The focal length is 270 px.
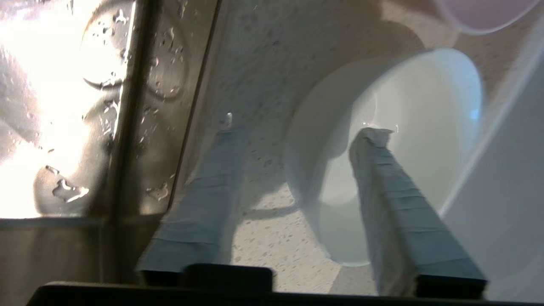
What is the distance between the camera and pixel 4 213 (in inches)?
11.59

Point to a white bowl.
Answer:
(420,127)

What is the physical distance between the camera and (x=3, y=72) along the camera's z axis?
0.831 ft

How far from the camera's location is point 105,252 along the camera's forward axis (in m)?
0.31

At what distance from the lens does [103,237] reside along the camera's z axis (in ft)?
1.07

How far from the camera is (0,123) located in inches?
10.50

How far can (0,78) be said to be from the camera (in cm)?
25.4

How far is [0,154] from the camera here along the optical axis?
275 millimetres

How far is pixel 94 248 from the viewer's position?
0.32 meters
